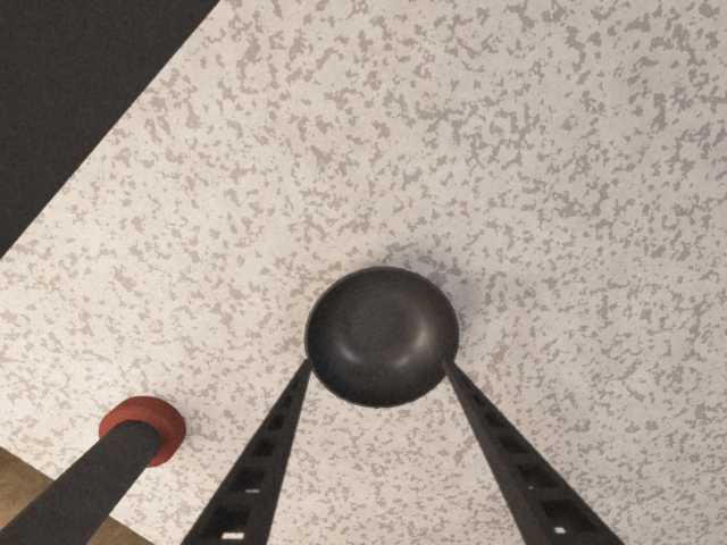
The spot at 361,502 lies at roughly 37.0 cm from the camera.
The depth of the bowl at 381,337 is 30.5 cm.
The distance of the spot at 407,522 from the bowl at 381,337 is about 29.7 cm.
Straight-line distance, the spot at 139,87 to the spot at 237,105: 82.3 cm.
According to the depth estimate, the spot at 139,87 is 76.2 cm from the camera.
